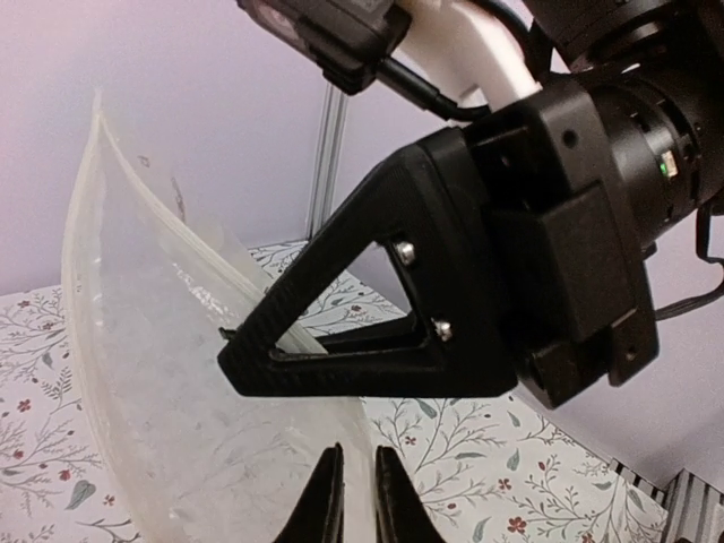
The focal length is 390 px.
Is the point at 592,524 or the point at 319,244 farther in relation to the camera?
the point at 592,524

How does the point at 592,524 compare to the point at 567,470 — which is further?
the point at 567,470

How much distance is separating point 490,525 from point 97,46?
68.4 cm

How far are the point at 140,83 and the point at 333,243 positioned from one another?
51.0 cm

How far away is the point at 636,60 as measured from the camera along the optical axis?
0.097 metres

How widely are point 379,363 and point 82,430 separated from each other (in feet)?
1.091

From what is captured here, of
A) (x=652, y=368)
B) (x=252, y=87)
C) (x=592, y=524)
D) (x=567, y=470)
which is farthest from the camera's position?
(x=252, y=87)

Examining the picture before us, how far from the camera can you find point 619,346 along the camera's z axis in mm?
66

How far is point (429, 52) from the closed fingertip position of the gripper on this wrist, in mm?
117

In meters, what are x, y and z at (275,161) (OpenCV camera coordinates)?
(-0.143, -0.181, 0.637)

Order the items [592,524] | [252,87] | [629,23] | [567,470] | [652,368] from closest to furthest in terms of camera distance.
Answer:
[629,23] → [592,524] → [567,470] → [652,368] → [252,87]

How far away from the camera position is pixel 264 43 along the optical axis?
0.520 meters

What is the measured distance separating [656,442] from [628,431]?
0.140 ft

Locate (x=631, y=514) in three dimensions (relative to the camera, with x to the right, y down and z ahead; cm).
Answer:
(27.8, 25.2, 26.8)

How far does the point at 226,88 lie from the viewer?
0.518m

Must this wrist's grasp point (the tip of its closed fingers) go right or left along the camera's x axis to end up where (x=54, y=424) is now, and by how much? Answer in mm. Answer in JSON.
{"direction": "left", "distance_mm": 284}

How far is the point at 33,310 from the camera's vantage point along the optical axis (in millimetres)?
382

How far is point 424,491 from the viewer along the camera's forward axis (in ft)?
0.967

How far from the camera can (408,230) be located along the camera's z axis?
0.085 metres

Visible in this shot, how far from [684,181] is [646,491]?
0.439 metres

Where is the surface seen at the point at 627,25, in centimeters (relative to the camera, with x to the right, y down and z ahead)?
(8.6, -7.7, 8.6)

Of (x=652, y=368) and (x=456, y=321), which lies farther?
(x=652, y=368)

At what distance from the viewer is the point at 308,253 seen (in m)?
0.093

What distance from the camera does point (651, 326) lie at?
0.065 metres

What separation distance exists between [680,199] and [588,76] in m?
0.049

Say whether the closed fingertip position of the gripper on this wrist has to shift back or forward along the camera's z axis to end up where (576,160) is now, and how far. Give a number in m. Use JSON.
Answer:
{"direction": "back", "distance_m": 0.034}

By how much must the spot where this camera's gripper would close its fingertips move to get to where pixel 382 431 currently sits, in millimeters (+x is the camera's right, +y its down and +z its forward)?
(23, 109, 259)
